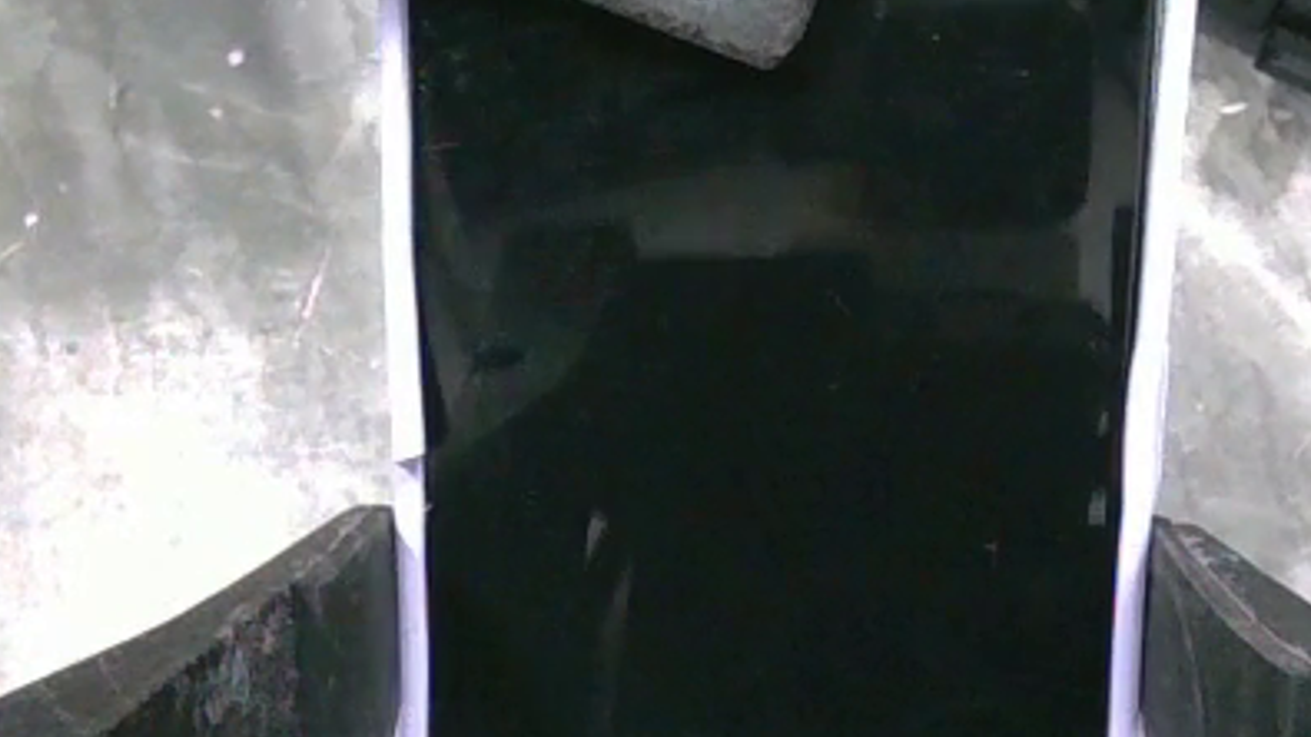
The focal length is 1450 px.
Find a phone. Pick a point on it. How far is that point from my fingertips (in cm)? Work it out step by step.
Where the fingertips would meet: at (783, 560), depth ≈ 14.9 cm
Phone: at (778, 287), depth ≈ 14.1 cm
Forward = object depth − fingertip depth = 14.1 − 14.9 = -0.8 cm
Right of the fingertips ≈ 0.0 cm
Down from the fingertips ≈ -2.8 cm
Straight-line distance = √(forward² + right² + down²) = √((-0.8)² + 0.0² + (-2.8)²) = 2.9 cm
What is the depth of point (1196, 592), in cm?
12.3
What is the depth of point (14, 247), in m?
0.246
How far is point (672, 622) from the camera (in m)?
0.145
